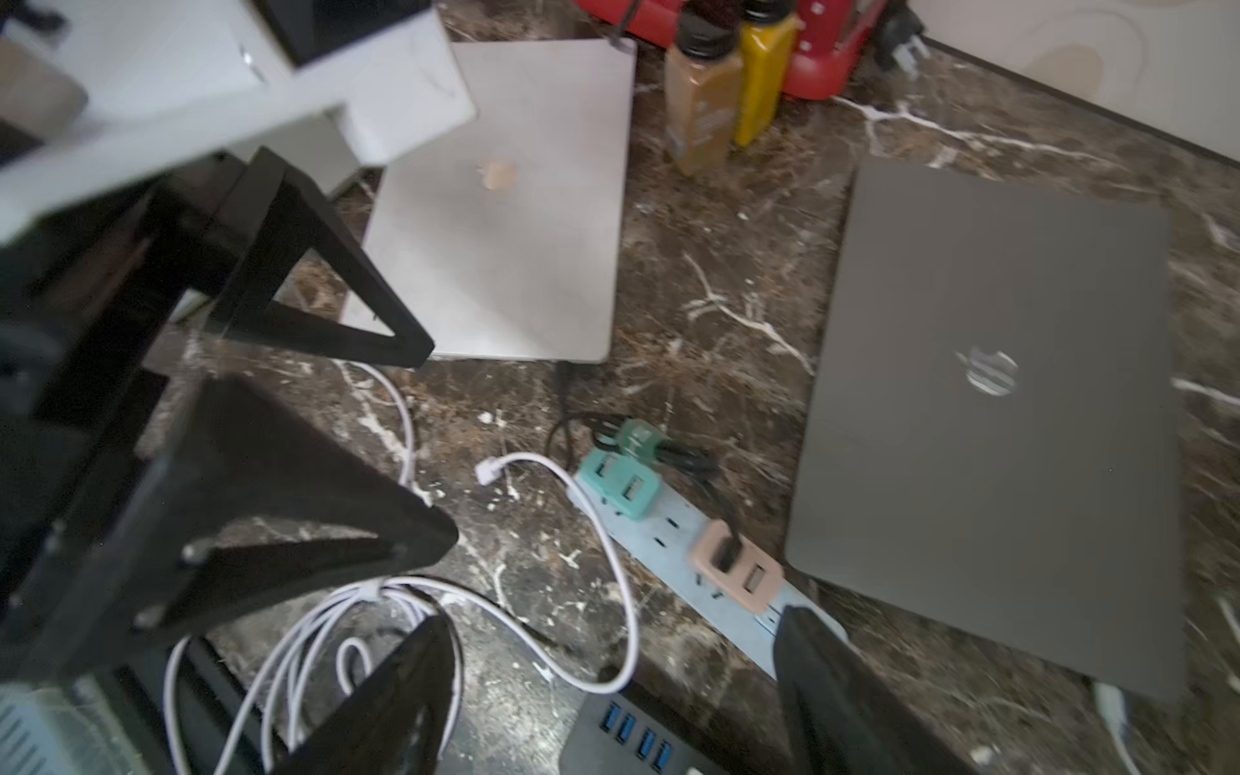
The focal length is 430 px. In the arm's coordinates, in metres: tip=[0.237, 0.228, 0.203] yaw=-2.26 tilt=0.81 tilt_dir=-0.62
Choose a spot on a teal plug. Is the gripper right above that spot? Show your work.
Teal plug: pixel (621, 483)
Spot straight below the gripper: (640, 580)
Error right in the image ~ -0.008 m
Error up in the image ~ 0.047 m
Image right, in the arm's axes = (cos(yaw), sin(yaw)) = (cos(-2.26), sin(-2.26)) = (-0.636, -0.772)
Image up, in the arm's axes = (-sin(yaw), cos(yaw)) = (0.772, -0.636)
Move = error right * image right + error up * image up = -0.008 * (-0.636, -0.772) + 0.047 * (0.772, -0.636) = (0.041, -0.024) m
Goal = tip + move = (0.237, 0.228) + (0.041, -0.024) = (0.278, 0.204) m
Distance to move = sqrt(0.041**2 + (-0.024)**2) = 0.048 m
Lined up (within 0.02 m)? 0.048 >= 0.02, so no
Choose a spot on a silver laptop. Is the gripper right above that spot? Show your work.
Silver laptop: pixel (510, 214)
Spot straight below the gripper: (640, 580)
Error right in the image ~ -0.104 m
Error up in the image ~ 0.258 m
Image right, in the arm's axes = (cos(yaw), sin(yaw)) = (cos(-2.26), sin(-2.26)) = (-0.636, -0.772)
Image up, in the arm's axes = (-sin(yaw), cos(yaw)) = (0.772, -0.636)
Move = error right * image right + error up * image up = -0.104 * (-0.636, -0.772) + 0.258 * (0.772, -0.636) = (0.265, -0.084) m
Goal = tip + move = (0.237, 0.228) + (0.265, -0.084) = (0.502, 0.144) m
Distance to move = sqrt(0.265**2 + (-0.084)**2) = 0.278 m
Lined up (within 0.02 m)? 0.278 >= 0.02, so no
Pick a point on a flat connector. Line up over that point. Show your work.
Flat connector: pixel (486, 473)
Spot straight below the gripper: (640, 580)
Error right in the image ~ -0.104 m
Error up in the image ~ 0.062 m
Image right, in the arm's axes = (cos(yaw), sin(yaw)) = (cos(-2.26), sin(-2.26)) = (-0.636, -0.772)
Image up, in the arm's axes = (-sin(yaw), cos(yaw)) = (0.772, -0.636)
Move = error right * image right + error up * image up = -0.104 * (-0.636, -0.772) + 0.062 * (0.772, -0.636) = (0.114, 0.041) m
Goal = tip + move = (0.237, 0.228) + (0.114, 0.041) = (0.351, 0.269) m
Distance to move = sqrt(0.114**2 + 0.041**2) = 0.121 m
Already lined up (within 0.02 m)? 0.121 >= 0.02, so no
